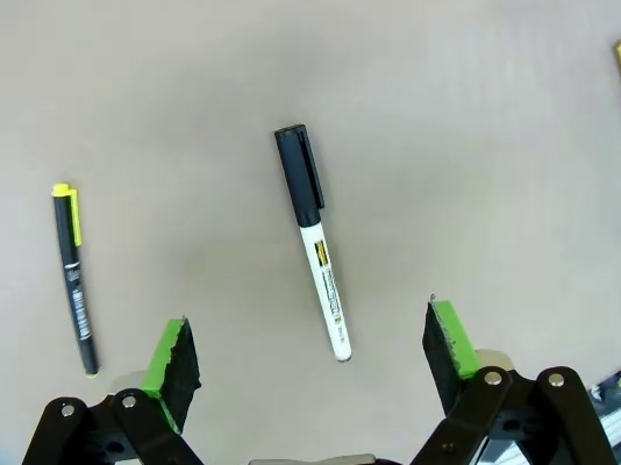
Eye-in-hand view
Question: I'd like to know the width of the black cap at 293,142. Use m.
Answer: about 0.016 m

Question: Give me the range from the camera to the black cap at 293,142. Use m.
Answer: about 0.203 m

